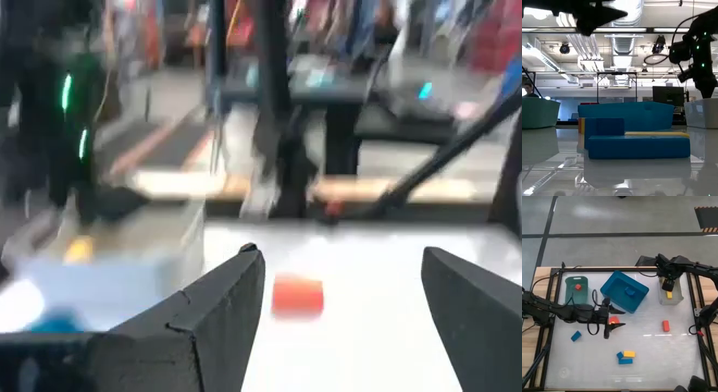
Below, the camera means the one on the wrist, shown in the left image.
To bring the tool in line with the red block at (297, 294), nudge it left.
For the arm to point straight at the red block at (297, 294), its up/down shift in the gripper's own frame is 187mm down.
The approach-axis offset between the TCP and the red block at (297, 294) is 248mm.
